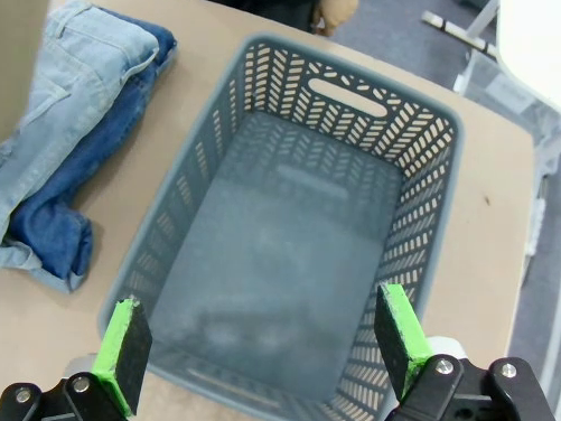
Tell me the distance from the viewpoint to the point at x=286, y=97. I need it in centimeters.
42.8 cm
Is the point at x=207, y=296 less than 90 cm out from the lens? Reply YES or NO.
YES
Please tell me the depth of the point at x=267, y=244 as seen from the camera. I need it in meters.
0.420 m
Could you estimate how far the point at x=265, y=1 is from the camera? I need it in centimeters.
64.2 cm
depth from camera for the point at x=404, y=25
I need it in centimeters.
167.6 cm
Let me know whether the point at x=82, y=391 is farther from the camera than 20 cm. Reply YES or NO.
NO
